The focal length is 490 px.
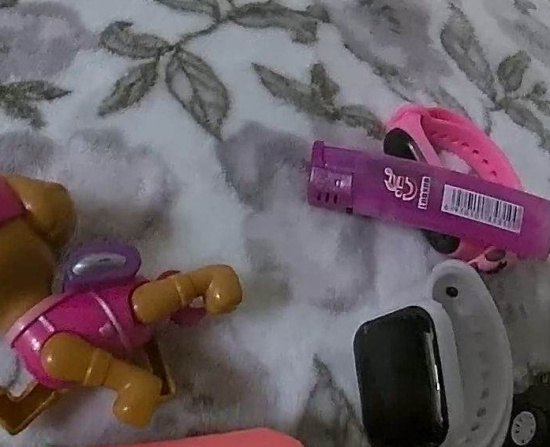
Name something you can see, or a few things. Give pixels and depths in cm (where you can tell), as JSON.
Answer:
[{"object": "pink band", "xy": [456, 143]}, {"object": "white smartwatch", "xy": [439, 381], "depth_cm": 10.9}, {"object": "purple lighter", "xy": [432, 191], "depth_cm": 14.2}]

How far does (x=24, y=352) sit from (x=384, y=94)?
0.521 ft

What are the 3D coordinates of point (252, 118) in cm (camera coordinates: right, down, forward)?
(-0.6, -3.6, 16.3)

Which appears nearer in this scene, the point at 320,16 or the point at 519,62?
the point at 320,16

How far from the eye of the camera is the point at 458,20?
0.714 ft

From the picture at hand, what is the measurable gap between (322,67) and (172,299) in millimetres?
117

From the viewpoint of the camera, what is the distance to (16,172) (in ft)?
0.432

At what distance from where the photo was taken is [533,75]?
22.7cm

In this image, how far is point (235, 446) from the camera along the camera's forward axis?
98 millimetres

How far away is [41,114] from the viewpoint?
143 mm

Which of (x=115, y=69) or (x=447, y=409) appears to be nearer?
(x=447, y=409)

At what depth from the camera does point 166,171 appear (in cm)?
14.5

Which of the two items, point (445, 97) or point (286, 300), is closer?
point (286, 300)

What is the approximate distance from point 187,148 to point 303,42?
0.075 m

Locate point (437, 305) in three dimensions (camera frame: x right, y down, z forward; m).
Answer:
(0.042, 0.019, 0.118)

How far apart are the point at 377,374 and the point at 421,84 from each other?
12.9 cm

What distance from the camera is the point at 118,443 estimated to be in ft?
0.354

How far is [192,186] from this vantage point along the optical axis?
0.145m
